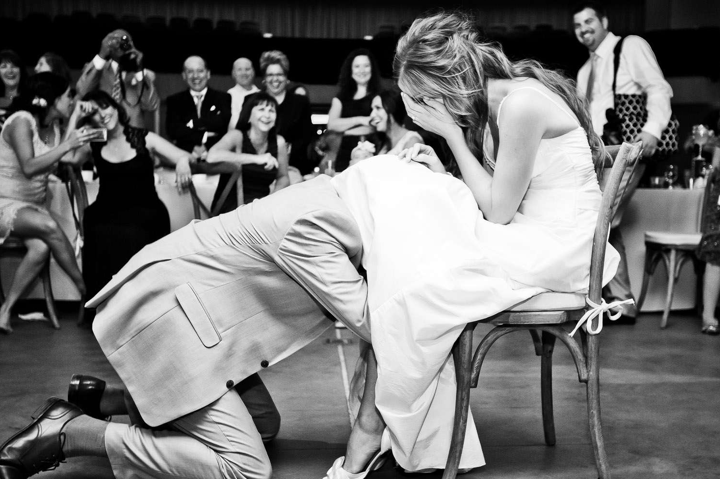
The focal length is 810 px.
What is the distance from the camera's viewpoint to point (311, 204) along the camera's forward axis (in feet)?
6.31

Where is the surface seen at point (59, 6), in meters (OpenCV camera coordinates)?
(-5.66, -4.41, 15.27)

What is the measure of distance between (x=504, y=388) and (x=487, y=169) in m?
1.17

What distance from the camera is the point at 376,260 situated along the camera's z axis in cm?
184

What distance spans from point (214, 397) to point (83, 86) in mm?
4137

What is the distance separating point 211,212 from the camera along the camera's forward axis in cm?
469

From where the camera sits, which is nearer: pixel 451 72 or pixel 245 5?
pixel 451 72

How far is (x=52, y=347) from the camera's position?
3844mm

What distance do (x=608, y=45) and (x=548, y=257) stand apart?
311 cm

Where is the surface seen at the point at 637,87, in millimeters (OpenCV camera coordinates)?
(1548, -846, 4548)

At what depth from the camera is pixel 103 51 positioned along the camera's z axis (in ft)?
17.1

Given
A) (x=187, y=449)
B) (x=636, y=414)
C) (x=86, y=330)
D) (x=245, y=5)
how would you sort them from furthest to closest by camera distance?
(x=245, y=5) > (x=86, y=330) > (x=636, y=414) > (x=187, y=449)

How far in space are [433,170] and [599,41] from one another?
3.06m

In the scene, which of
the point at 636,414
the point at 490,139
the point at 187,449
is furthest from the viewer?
the point at 636,414

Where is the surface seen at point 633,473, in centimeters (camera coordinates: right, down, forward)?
(72, 62, 214)

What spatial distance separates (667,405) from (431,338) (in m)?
1.44

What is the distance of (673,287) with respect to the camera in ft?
14.7

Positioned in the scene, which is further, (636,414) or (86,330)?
(86,330)

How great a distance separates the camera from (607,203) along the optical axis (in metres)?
1.95

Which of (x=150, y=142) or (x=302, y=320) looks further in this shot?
(x=150, y=142)

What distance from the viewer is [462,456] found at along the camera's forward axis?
2054 millimetres

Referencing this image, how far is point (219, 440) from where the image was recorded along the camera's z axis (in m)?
1.89

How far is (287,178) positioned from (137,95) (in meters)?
1.22
